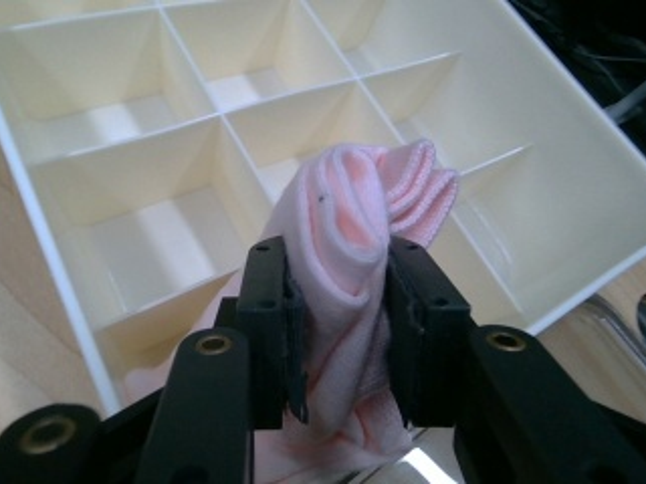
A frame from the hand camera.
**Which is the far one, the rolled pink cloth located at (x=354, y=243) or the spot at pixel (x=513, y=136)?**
It's the spot at pixel (x=513, y=136).

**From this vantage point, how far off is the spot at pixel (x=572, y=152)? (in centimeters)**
It's 18.7 cm away.

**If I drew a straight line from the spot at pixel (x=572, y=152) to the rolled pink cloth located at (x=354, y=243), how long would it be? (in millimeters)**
roughly 143 mm

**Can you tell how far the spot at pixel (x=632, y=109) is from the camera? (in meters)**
The spot at pixel (x=632, y=109) sits about 1.299 m away.

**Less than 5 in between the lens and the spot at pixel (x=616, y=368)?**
no

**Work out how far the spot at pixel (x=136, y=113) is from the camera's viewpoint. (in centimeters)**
I'd estimate 20.0 cm.

